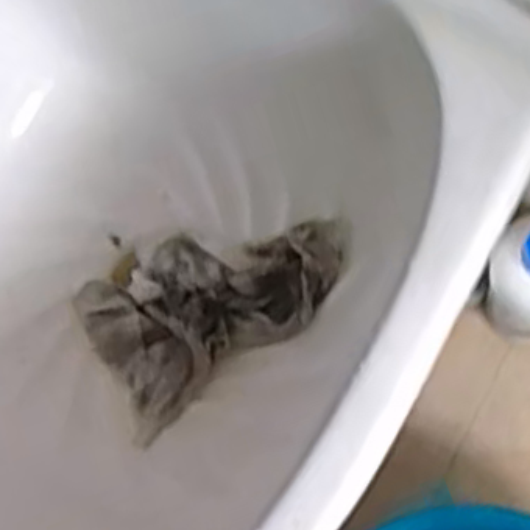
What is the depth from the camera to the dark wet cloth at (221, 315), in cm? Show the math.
Edge pixels: (121, 384), (344, 220)
Physical span parallel to the image plane ≈ 19.9 cm
Apparent span = sqrt((344 - 121)^2 + (384 - 220)^2) = 277 px
Focal length ≈ 970 px
Depth = focal length * physical span / apparent span = 970 * 19.9 / 277 = 69.7 cm
